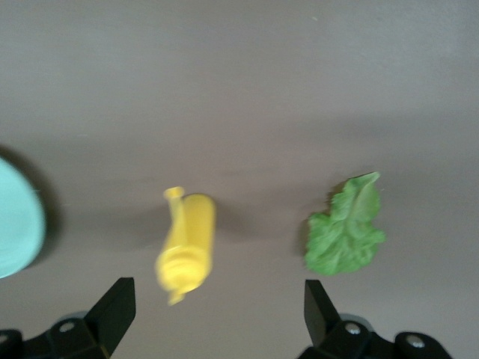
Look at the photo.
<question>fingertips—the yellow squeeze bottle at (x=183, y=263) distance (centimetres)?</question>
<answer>It's 10.7 cm.</answer>
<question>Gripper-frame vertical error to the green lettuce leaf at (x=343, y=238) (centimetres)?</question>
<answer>It's 5.6 cm down in the gripper's frame.</answer>
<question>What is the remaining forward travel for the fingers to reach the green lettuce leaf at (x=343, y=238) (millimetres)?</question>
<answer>255 mm from the fingertips.</answer>
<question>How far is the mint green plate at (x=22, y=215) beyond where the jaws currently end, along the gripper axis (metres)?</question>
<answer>0.227 m forward.</answer>
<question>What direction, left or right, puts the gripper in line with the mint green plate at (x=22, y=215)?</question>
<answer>Left!</answer>
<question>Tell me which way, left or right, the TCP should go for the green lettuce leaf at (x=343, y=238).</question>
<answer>For the green lettuce leaf at (x=343, y=238), it's right.</answer>
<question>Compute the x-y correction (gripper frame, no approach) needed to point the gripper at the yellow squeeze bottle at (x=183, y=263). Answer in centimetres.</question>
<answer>Move 4.0 cm left and 2.6 cm down.</answer>
